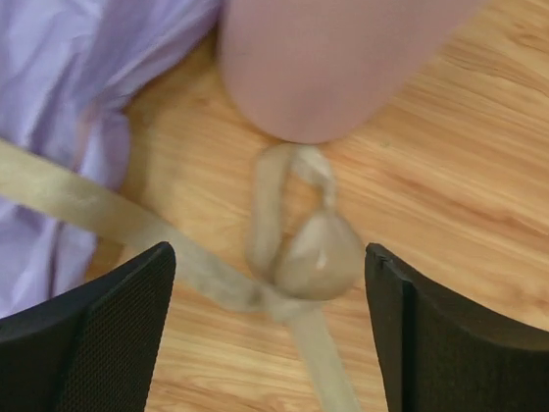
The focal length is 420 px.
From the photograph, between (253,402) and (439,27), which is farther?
(253,402)

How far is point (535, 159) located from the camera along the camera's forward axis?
0.351 metres

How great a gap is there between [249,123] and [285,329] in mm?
150

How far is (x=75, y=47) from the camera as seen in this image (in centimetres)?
24.1

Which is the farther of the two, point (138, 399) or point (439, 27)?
point (439, 27)

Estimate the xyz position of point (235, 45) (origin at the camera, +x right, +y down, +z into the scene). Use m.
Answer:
(-0.022, -0.092, 0.240)

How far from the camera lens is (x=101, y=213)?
247mm

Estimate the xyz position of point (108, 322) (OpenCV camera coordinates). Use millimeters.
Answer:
(-37, 26, 94)

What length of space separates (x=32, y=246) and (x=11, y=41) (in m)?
0.120

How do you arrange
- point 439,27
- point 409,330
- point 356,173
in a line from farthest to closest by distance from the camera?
point 356,173
point 439,27
point 409,330

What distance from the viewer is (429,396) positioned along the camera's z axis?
0.270ft

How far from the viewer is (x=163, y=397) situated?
279 mm

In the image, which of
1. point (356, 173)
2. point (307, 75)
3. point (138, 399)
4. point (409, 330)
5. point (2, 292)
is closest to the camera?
point (409, 330)

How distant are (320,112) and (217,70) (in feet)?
0.352

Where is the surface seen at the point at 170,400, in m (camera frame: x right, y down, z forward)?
(-0.068, 0.127, 0.279)

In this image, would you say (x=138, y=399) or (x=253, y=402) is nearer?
(x=138, y=399)

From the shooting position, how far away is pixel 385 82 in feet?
0.683

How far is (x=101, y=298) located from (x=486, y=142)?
1.111ft

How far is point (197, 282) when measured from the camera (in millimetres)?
291

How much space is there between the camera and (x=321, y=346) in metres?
0.301

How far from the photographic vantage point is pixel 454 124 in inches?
13.43

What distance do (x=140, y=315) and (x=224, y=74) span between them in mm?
213

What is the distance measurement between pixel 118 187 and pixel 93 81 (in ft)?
0.209
